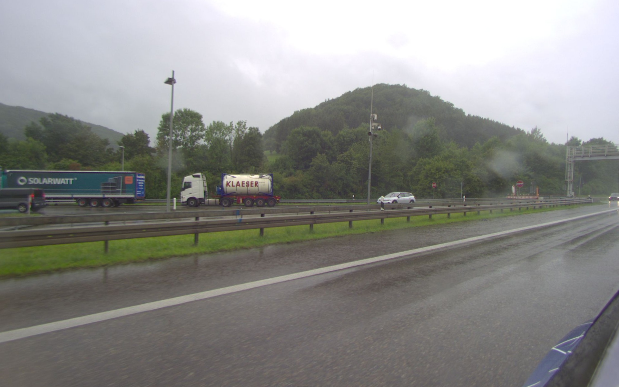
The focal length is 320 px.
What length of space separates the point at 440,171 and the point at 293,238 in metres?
50.8

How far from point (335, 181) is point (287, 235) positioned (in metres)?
69.2

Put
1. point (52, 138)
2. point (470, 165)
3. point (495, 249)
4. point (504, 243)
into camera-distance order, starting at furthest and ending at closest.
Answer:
point (52, 138), point (470, 165), point (504, 243), point (495, 249)

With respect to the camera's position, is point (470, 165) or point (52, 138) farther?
point (52, 138)

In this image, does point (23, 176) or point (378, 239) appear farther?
point (23, 176)

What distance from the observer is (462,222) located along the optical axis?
16.5 meters

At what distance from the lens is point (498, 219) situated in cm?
1746

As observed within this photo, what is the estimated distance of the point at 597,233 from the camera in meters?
11.6

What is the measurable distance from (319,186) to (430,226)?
6402cm

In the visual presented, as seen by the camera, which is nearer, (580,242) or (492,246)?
(492,246)

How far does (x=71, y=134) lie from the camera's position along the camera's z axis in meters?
78.2

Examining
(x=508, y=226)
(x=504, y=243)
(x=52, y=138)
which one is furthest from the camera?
(x=52, y=138)

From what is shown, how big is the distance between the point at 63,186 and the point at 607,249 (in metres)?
45.0

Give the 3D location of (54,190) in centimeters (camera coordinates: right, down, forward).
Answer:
(-2779, 5, 3544)

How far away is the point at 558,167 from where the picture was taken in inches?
3108

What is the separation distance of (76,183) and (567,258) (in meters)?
42.7

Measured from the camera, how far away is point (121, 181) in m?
36.4

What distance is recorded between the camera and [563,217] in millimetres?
19069

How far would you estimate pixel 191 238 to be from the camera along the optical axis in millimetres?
9975

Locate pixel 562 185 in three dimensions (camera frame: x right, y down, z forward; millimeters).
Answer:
(60120, -1022, 74904)

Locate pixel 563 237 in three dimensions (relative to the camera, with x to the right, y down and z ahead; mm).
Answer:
(8609, 1522, 10670)

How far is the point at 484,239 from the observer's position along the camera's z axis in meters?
10.2

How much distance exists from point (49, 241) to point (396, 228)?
10686 mm
